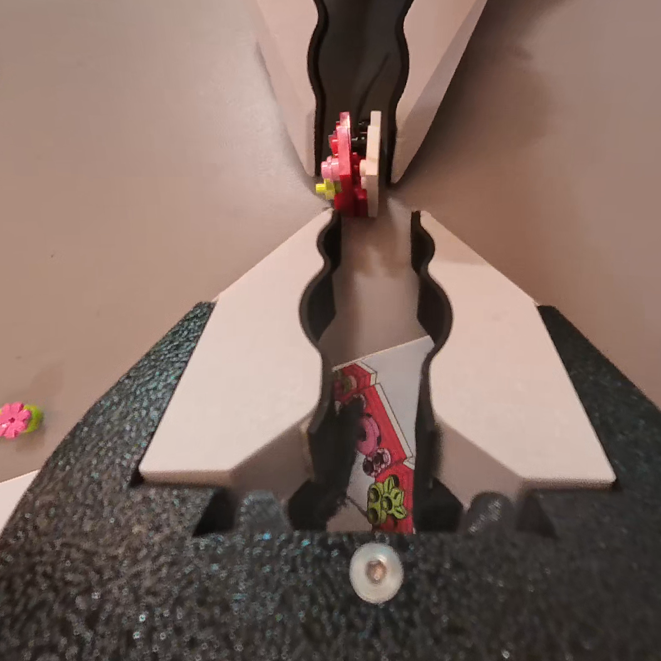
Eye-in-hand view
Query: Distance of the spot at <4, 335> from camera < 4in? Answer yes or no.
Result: No.
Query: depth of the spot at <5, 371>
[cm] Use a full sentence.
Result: The estimated depth of the spot at <5, 371> from the camera is 16cm.
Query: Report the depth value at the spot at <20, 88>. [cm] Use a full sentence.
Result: The spot at <20, 88> is at a depth of 17cm.
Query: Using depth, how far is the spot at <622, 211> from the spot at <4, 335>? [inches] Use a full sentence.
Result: A straight line from the spot at <622, 211> to the spot at <4, 335> would be 8in long.
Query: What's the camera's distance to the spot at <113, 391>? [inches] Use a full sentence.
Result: From the lens, the spot at <113, 391> is about 3in away.
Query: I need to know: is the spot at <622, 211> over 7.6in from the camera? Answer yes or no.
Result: No.
